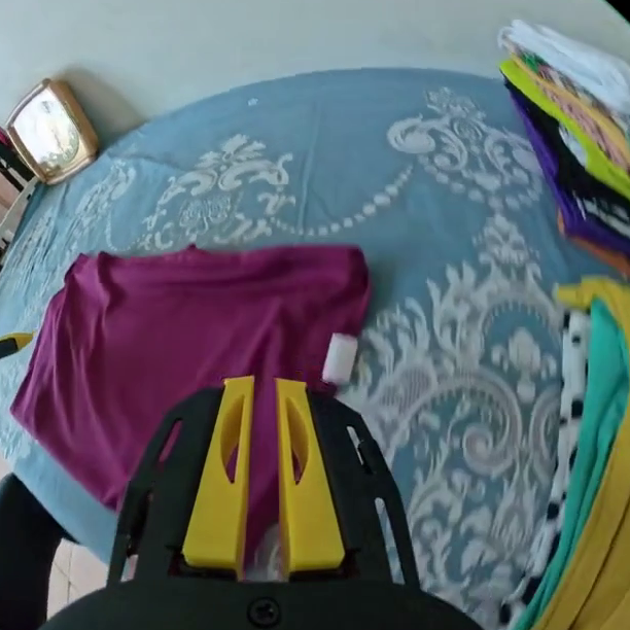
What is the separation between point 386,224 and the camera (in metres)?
0.482

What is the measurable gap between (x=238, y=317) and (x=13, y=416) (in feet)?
2.429

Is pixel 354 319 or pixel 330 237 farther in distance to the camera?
pixel 330 237

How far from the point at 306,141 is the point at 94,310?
642mm

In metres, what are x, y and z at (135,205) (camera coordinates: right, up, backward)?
(-0.512, 0.361, -0.749)

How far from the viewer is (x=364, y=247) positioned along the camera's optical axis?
18.41 inches

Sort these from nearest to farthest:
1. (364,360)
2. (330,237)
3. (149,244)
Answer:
(364,360) < (330,237) < (149,244)

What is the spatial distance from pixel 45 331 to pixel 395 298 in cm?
85.7

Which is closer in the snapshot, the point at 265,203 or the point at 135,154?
the point at 265,203

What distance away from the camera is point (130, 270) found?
571mm

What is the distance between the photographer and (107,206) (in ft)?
2.685

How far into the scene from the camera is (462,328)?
370 mm

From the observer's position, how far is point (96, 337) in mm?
516

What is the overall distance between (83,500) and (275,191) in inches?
29.11

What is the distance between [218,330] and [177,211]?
40.7 cm

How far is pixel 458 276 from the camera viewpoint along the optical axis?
40.6 centimetres

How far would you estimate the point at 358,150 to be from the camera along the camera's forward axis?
600mm

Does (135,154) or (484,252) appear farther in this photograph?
(135,154)

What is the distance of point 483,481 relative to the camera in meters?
0.275

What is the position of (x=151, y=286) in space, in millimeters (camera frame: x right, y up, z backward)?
(-323, 72, -530)

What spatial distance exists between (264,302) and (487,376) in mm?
322

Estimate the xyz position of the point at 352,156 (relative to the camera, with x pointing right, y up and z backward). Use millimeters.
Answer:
(88, 341, -593)

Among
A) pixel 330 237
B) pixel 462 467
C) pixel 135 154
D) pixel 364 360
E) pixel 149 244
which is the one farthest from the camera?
pixel 135 154
